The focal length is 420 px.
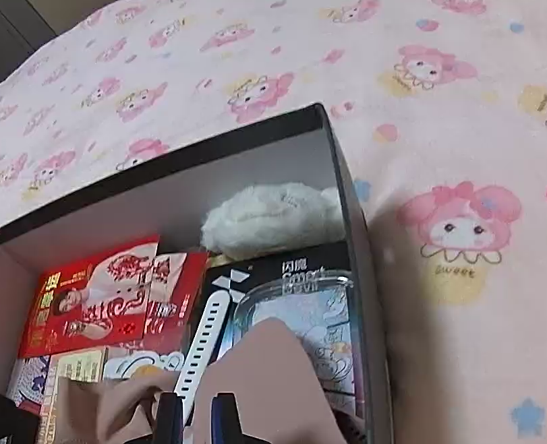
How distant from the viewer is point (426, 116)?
1.061 ft

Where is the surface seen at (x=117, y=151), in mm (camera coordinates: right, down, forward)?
(-187, -91, 482)

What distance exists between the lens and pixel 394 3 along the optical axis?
0.470 meters

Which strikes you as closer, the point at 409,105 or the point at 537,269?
the point at 537,269

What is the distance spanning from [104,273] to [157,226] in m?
0.058

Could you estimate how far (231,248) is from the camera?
25.0 cm

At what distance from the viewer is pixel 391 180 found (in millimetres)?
296

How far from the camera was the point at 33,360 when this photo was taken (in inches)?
10.83

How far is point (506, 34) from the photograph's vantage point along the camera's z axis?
0.342m

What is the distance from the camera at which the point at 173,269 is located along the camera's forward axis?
0.277 m

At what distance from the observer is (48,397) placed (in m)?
0.238

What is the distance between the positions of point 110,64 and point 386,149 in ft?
2.057

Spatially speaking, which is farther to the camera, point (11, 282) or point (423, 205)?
point (11, 282)

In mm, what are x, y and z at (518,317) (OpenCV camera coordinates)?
(137, 44, 196)

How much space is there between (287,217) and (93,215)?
151 mm

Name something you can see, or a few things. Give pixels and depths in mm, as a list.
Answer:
- white watch strap (204, 341): 224 mm
- beige cloth (268, 375): 166 mm
- pink cartoon-print bedspread (538, 173): 248 mm
- red packet (106, 301): 280 mm
- black open box (160, 166): 260 mm

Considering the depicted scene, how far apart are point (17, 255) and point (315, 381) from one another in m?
0.293

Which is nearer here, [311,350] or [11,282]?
[311,350]
